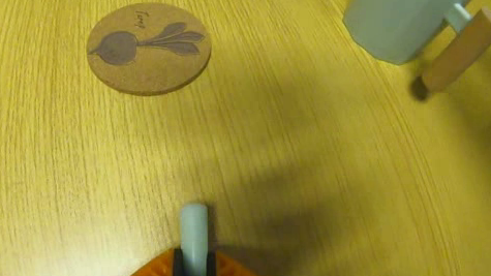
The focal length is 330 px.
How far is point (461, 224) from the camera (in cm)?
18.0
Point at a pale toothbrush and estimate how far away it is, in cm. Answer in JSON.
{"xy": [193, 223], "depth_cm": 14.6}
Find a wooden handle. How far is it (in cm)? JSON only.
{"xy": [463, 51], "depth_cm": 15.9}
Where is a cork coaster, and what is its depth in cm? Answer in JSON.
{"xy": [149, 49], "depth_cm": 20.2}
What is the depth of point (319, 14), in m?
0.25
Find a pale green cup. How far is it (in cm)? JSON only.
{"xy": [399, 9], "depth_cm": 18.9}
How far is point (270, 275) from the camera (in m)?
0.15
